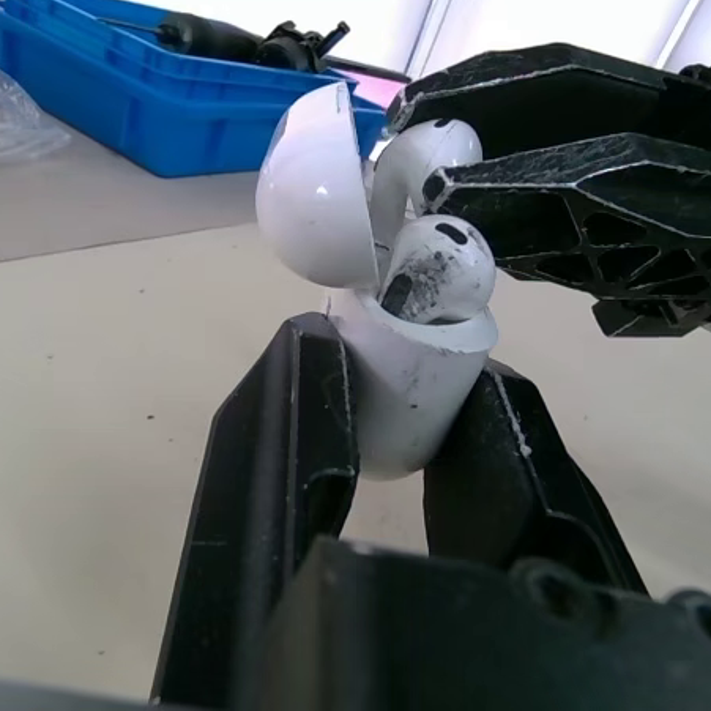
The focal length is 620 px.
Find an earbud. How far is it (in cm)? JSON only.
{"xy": [442, 273], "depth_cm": 7.1}
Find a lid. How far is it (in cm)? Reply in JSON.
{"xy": [311, 194], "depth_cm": 6.8}
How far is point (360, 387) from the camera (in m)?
0.074
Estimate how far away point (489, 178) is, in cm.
8.6
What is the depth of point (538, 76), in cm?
9.9
